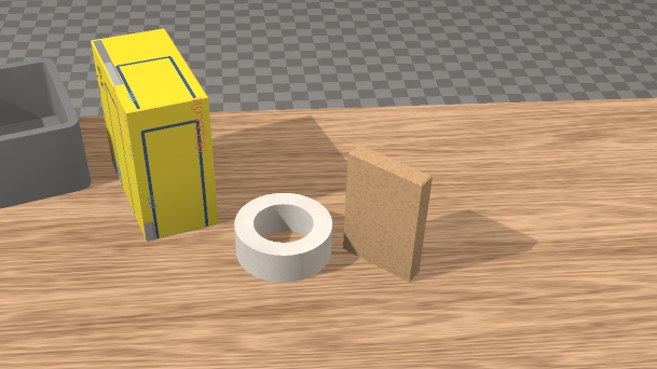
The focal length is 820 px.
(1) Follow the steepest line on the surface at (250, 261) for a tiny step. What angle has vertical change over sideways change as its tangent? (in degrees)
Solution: 90
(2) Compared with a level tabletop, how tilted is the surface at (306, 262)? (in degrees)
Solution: 90
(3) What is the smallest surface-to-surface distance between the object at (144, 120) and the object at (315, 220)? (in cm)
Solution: 1.7
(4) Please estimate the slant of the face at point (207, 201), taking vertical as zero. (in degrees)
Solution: 0
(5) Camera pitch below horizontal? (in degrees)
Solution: 37
